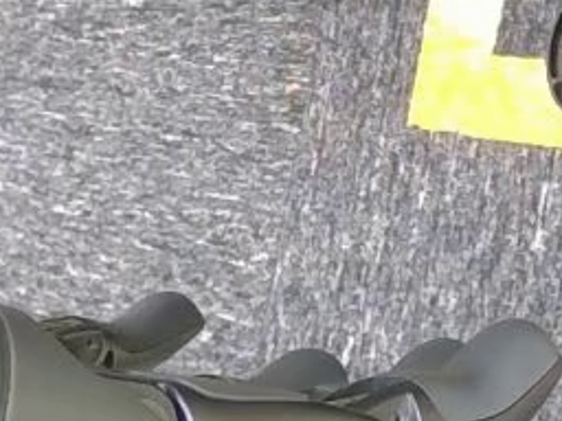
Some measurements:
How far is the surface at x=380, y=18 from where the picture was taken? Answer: approximately 83.5 centimeters
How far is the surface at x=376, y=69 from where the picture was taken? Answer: approximately 83.1 centimeters
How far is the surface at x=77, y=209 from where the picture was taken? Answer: approximately 105.5 centimeters
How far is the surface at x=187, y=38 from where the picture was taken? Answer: approximately 98.2 centimeters
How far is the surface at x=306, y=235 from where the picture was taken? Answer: approximately 85.8 centimeters
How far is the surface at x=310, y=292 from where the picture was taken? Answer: approximately 84.8 centimeters
